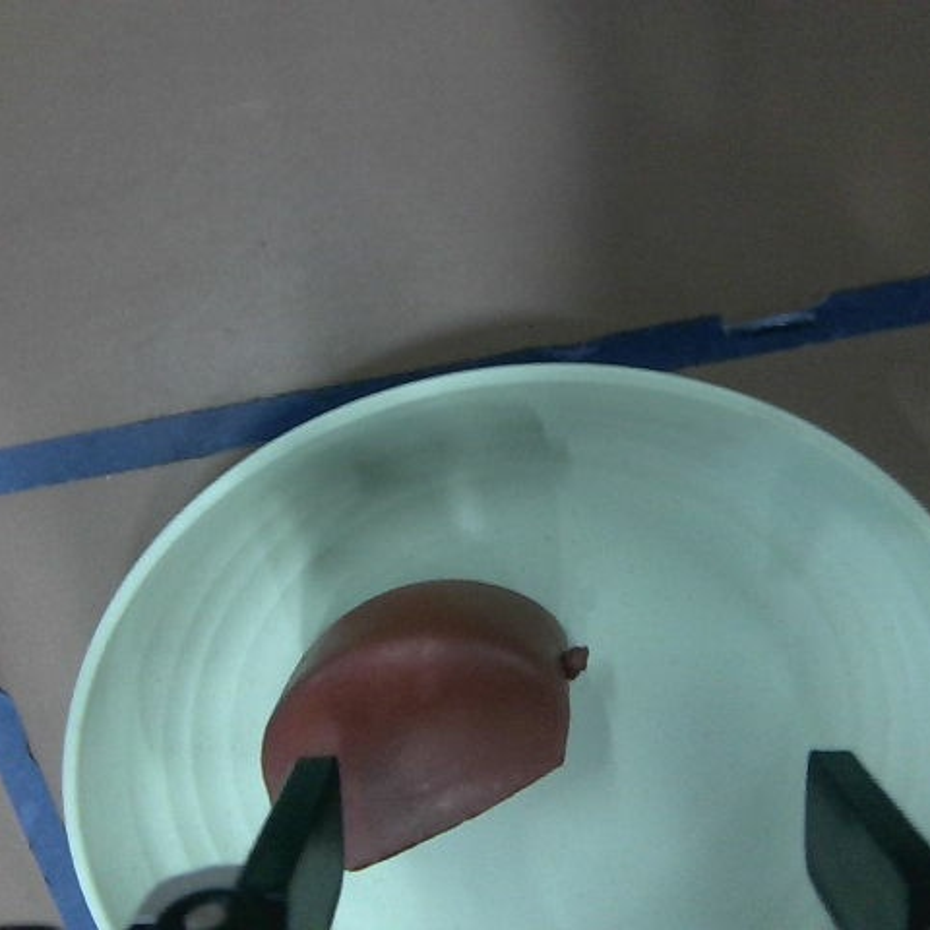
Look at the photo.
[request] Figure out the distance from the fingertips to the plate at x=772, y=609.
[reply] 6.6 centimeters
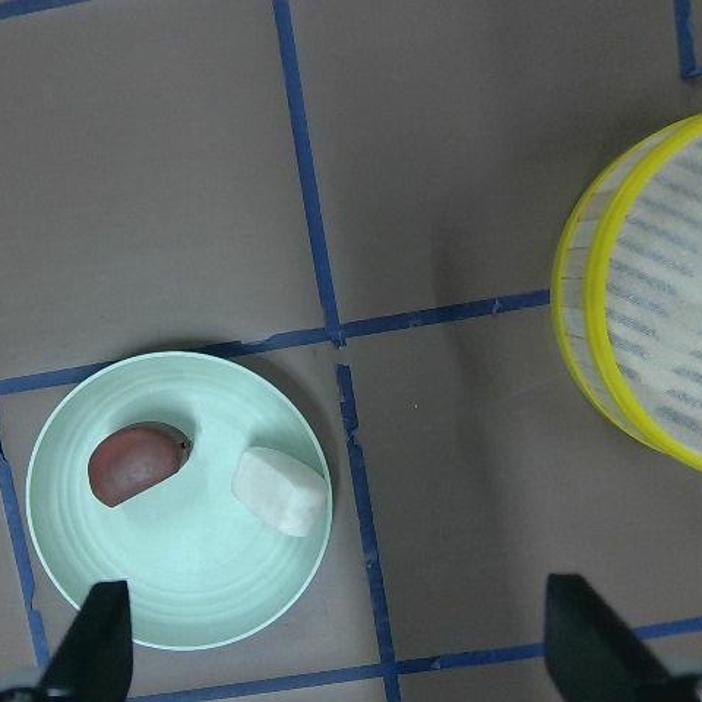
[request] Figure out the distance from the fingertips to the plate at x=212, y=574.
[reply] 33.4 centimeters
